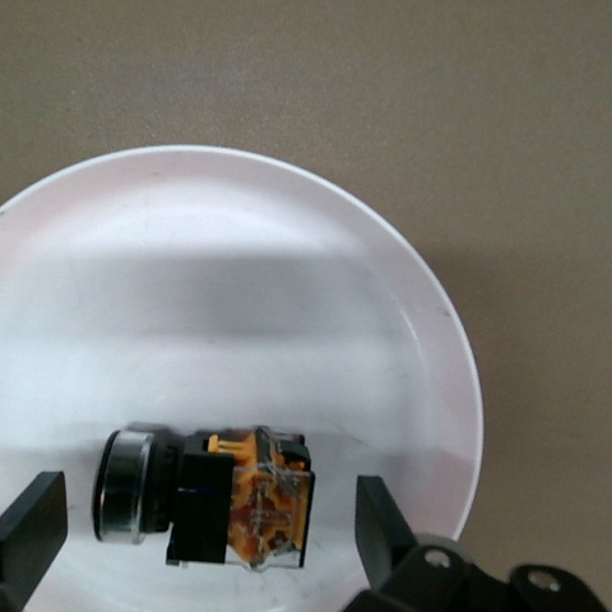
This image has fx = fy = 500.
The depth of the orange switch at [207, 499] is 15 cm.
